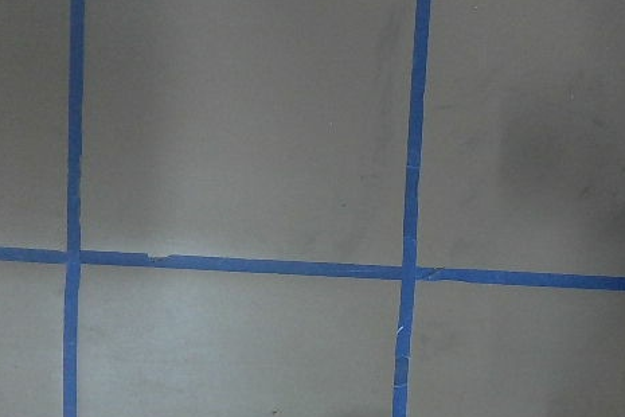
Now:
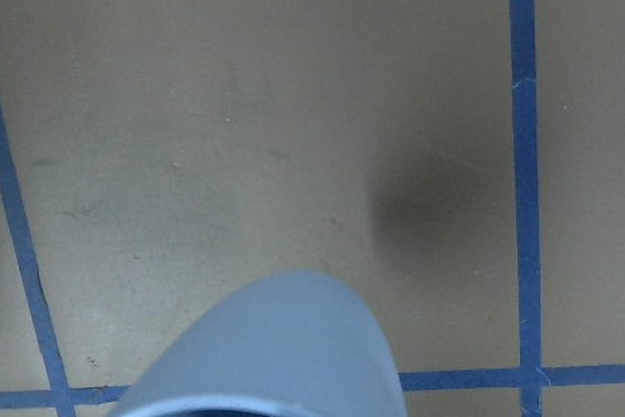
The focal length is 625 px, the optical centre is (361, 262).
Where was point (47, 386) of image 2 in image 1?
[400, 263]
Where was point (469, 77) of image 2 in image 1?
out of view
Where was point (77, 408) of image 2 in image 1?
[417, 281]
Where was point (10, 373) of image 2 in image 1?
[375, 250]
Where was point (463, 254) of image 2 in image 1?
out of view
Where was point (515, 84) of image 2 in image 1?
out of view
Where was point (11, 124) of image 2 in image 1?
[429, 80]
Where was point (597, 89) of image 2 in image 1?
out of view
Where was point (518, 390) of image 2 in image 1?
out of view
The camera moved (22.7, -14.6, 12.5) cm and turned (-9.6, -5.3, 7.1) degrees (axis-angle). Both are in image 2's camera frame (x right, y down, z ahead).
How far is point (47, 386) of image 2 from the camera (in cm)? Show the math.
Match in image 1: (400, 263)
Lens distortion: small
With the camera's turn undone = (400, 263) rotated by (9.6, 5.3, -7.1) degrees = (453, 148)
Parallax in x = 453 - 47 = 406 px
Pixels from centre = 453 - 361 = 92 px
Depth = (focal length * move right - pixels from centre * move ahead) / parallax = (625 * 22.7 - 92 * 12.5) / 406 = (14187.5 - 1150) / 406 = 13037.5 / 406 = 32.1 cm
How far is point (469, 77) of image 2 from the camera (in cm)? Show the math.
Match in image 1: out of view, so can't triangulate
Estimated depth ~ 26.4 cm
